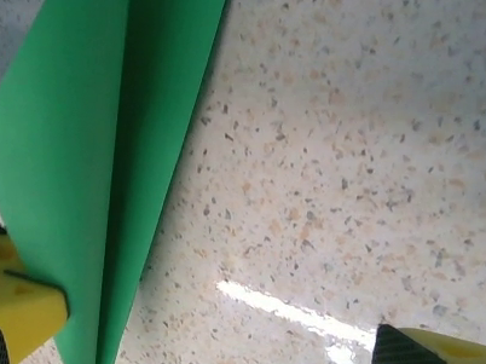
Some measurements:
If I want the fingers aimed exactly at the folded paper at pixel 99,136, how do I shift them without going forward (centimeters)? Reply in plain English.
Answer:
In the plane at right angles to the fingers, the tool must move to align with the folded paper at pixel 99,136 by 2.8 cm left and 1.9 cm up.
Still short of the folded paper at pixel 99,136 after the jaws advance 3 cm straight ahead?
Answer:
Yes.
